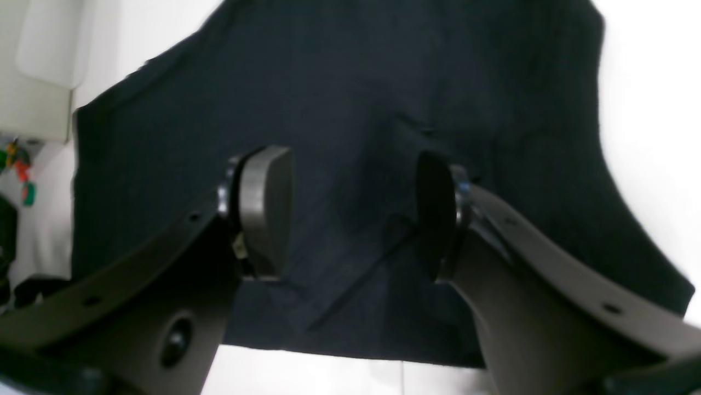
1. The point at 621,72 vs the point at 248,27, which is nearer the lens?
The point at 621,72.
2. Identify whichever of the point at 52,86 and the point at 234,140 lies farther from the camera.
The point at 52,86.
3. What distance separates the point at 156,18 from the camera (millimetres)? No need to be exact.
418 millimetres.
